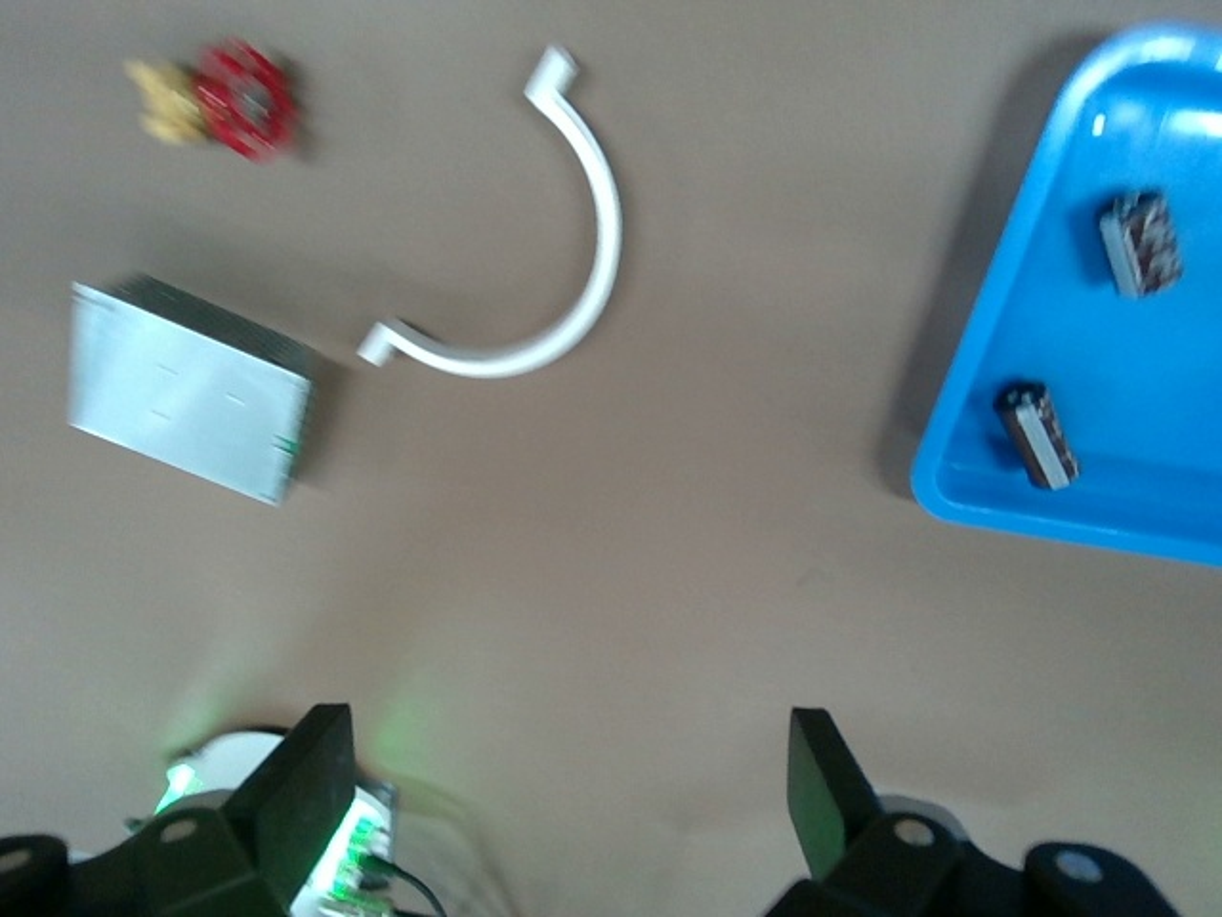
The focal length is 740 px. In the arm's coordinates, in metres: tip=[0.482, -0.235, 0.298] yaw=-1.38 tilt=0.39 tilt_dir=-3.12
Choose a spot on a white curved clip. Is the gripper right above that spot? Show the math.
White curved clip: pixel (392, 335)
Going straight down, the gripper lands at: (632, 333)
Error right in the image: about -0.137 m
Error up in the image: about 0.006 m
Image right, in the arm's axes = (cos(yaw), sin(yaw)) = (cos(-1.38), sin(-1.38)) = (0.190, -0.982)
Image up, in the arm's axes = (-sin(yaw), cos(yaw)) = (0.982, 0.190)
Move = error right * image right + error up * image up = -0.137 * (0.190, -0.982) + 0.006 * (0.982, 0.190) = (-0.020, 0.136) m
New position = tip + move = (0.482, -0.235) + (-0.020, 0.136) = (0.462, -0.099) m
Length of the move = sqrt((-0.020)^2 + 0.136^2) = 0.137 m
Lined up (within 0.02 m)? 0.137 >= 0.02, so no
